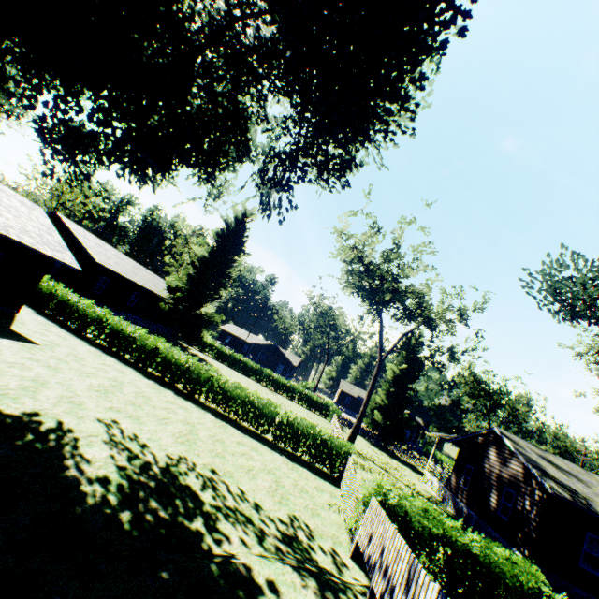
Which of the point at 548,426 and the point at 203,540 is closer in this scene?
the point at 203,540

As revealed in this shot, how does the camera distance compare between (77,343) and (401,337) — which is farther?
(401,337)

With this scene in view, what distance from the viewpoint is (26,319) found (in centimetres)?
1605

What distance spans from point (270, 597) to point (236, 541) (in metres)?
1.96

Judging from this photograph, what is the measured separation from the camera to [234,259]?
1494 inches

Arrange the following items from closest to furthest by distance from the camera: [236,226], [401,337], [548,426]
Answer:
1. [401,337]
2. [236,226]
3. [548,426]

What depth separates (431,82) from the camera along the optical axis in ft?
40.5

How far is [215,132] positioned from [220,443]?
14793mm

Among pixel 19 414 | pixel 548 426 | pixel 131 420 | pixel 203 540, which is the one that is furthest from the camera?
pixel 548 426

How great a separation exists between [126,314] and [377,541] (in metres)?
33.4

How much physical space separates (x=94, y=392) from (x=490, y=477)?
2313cm

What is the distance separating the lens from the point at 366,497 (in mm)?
9344

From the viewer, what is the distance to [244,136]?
1714 centimetres

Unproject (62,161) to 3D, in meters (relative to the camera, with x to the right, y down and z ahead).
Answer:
(-8.92, -5.19, 11.27)

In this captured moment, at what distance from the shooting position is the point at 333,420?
34031 mm

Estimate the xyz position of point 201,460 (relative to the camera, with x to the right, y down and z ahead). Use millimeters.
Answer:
(-3340, 5481, 10227)

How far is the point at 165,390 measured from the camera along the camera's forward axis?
1596cm

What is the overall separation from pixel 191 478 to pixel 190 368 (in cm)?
960

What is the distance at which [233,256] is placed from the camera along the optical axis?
3994 centimetres

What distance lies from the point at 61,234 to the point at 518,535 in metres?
38.9

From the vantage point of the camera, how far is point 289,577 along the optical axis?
6.18m

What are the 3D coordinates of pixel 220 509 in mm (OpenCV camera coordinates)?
(-2103, 5588, 7965)
